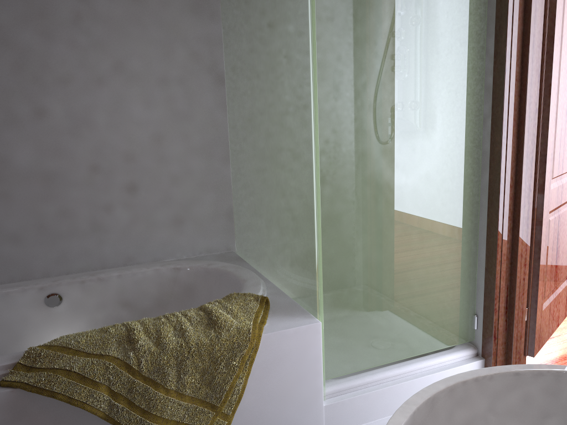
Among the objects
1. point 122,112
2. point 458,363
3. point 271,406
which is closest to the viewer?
point 271,406

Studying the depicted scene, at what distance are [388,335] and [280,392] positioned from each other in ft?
1.63

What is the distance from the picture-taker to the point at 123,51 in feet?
7.50

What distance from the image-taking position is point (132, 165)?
2387mm

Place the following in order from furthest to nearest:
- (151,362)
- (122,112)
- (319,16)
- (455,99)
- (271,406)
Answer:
(122,112) → (455,99) → (271,406) → (319,16) → (151,362)

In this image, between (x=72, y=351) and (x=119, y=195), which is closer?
(x=72, y=351)

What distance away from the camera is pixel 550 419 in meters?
0.57

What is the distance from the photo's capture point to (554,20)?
1782mm

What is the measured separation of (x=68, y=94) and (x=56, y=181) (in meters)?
0.40

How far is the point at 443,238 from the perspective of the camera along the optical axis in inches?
76.3

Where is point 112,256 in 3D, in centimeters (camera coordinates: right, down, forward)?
(-84, 22, 242)

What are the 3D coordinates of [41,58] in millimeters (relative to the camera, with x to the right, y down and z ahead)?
(-1067, -677, 2164)

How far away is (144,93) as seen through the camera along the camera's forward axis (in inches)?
92.7

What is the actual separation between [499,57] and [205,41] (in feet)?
4.45

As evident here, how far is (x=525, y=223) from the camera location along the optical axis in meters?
1.92

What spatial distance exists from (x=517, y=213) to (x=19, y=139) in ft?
6.98

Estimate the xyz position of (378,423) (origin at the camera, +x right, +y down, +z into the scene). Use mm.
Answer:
(362, 802, 1869)

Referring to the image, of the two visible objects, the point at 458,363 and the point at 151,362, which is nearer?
the point at 151,362

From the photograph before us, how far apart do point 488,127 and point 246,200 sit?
1.12 m

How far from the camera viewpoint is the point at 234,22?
2253 mm

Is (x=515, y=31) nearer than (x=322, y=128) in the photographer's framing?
No

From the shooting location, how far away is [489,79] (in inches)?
73.6

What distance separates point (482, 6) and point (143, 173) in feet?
5.40
